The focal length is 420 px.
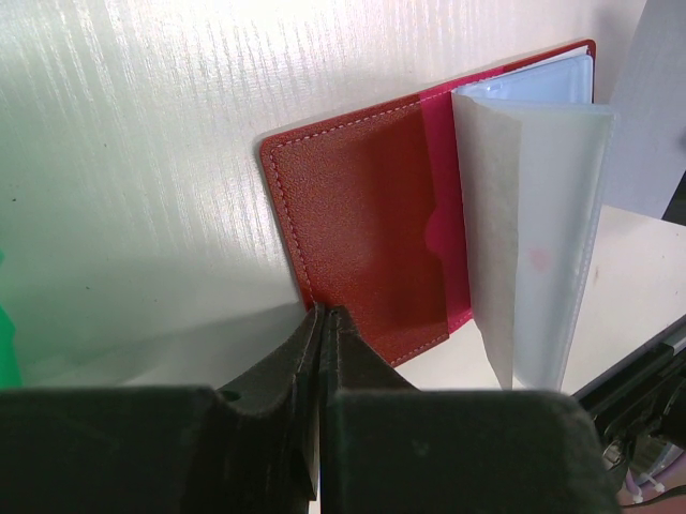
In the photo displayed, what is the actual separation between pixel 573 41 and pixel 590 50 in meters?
0.011

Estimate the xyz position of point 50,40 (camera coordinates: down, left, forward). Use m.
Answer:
(-0.050, 0.067, 0.094)

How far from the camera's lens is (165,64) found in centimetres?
10.7

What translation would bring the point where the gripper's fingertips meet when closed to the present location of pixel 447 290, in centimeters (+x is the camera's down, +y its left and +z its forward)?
(-0.6, -5.0, 3.1)

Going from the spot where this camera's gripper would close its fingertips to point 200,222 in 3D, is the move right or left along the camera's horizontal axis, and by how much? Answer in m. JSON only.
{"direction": "left", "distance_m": 0.036}

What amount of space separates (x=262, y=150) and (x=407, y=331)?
0.096 meters

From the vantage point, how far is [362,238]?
0.150 meters

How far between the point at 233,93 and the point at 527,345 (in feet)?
0.395

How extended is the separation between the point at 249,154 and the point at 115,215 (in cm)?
4.0

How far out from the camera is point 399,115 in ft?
0.472

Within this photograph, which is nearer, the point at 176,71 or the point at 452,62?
the point at 176,71

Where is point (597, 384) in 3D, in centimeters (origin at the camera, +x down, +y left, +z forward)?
(8.9, -18.3, 30.2)

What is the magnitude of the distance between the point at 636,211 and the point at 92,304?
0.211m

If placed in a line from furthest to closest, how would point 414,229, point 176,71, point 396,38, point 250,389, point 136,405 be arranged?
point 414,229 > point 396,38 > point 176,71 > point 250,389 > point 136,405

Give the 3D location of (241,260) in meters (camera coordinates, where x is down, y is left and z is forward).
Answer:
(0.000, 0.033, 0.133)

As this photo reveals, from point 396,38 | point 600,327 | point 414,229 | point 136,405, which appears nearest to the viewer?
point 136,405

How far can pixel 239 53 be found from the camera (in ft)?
0.376

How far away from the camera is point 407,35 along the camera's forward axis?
0.139 meters

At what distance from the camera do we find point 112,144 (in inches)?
4.16

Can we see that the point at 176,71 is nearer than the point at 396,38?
Yes

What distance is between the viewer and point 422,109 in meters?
0.148

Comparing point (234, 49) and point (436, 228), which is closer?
point (234, 49)

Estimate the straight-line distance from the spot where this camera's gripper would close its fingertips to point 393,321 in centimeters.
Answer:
3.4

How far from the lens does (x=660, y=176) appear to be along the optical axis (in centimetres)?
17.2

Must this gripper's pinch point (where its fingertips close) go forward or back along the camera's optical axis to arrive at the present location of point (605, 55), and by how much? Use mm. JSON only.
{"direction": "forward", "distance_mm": 43}

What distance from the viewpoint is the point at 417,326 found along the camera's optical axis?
0.585 feet

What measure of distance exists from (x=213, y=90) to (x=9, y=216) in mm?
59
